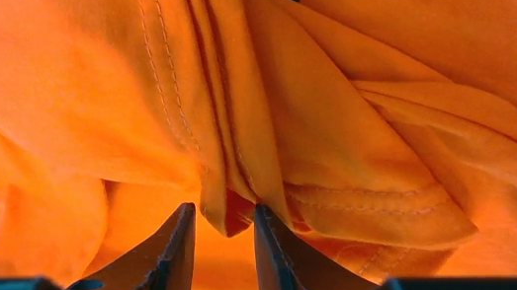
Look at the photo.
Query: Are you pointing at the orange cloth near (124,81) closely enough that the miss is under 4 cm? Yes or no?
Result: No.
